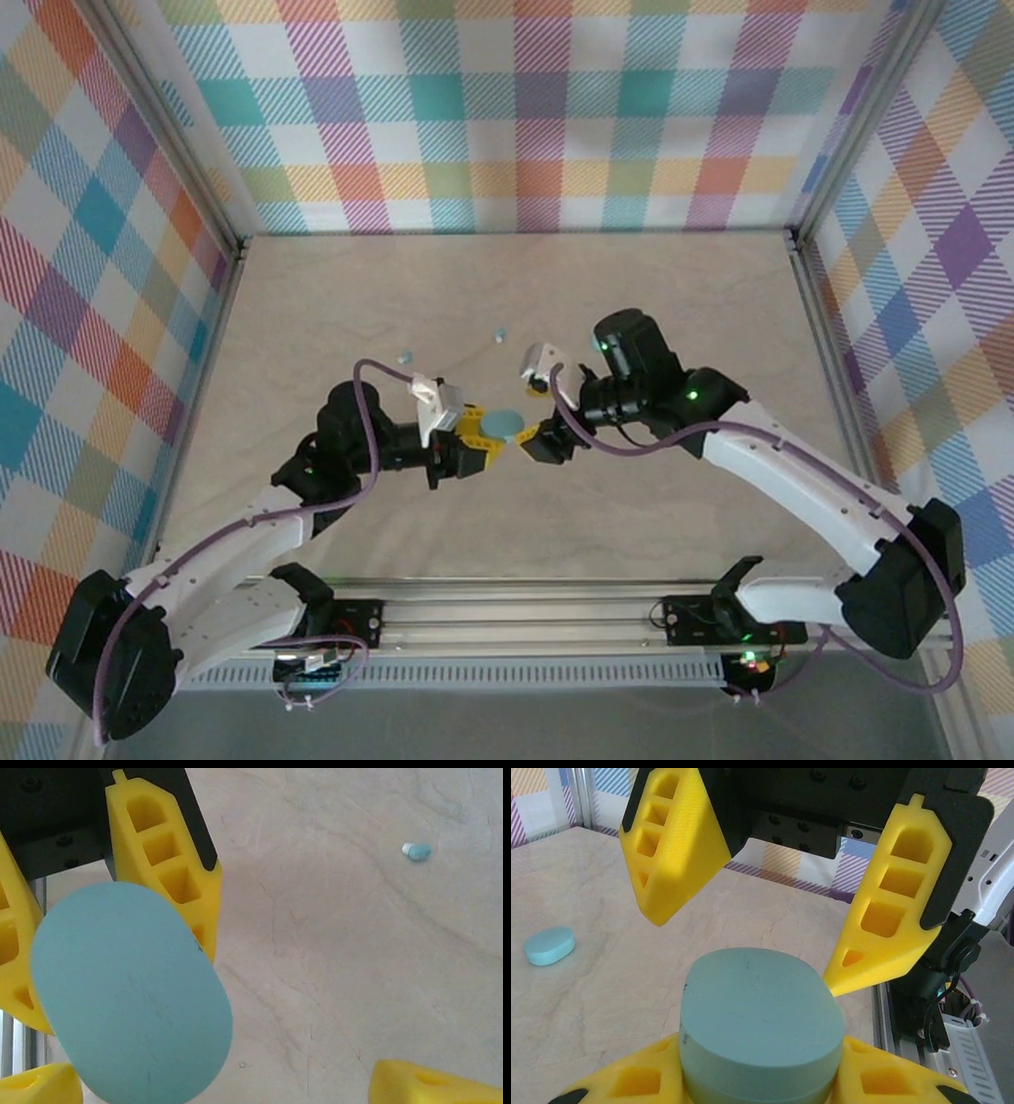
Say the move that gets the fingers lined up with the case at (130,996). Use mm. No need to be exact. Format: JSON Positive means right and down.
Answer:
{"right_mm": -22, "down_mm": -21}
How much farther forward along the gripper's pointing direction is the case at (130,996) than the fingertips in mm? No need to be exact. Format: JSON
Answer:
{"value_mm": 6}
